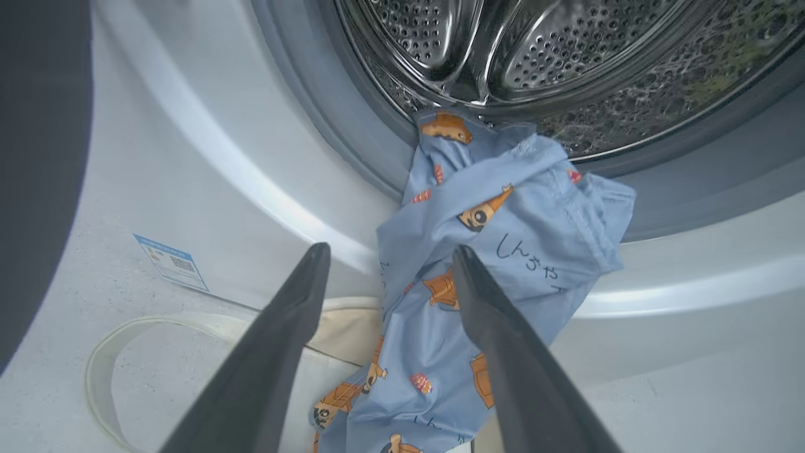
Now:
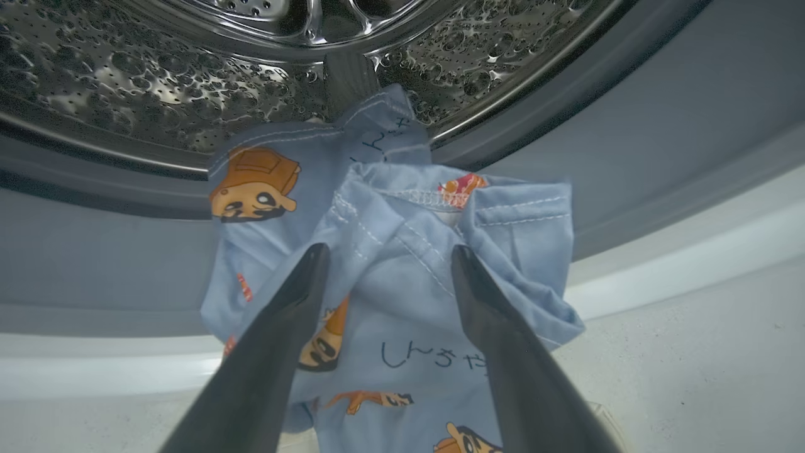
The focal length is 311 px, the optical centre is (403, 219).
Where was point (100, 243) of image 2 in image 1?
[366, 111]
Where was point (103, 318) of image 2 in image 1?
[359, 151]
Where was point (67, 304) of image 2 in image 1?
[348, 130]
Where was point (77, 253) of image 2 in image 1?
[358, 108]
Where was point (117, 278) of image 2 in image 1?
[370, 135]
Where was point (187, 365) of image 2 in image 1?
[329, 236]
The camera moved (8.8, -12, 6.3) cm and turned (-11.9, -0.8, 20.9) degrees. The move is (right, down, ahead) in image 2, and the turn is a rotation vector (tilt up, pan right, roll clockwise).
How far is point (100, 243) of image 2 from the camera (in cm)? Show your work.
In image 1: (366, 111)
Lens distortion: too large to triangulate
Estimated depth ≈ 14.3 cm
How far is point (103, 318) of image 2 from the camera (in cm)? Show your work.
In image 1: (359, 151)
Lens distortion: too large to triangulate
Estimated depth ≈ 13.5 cm
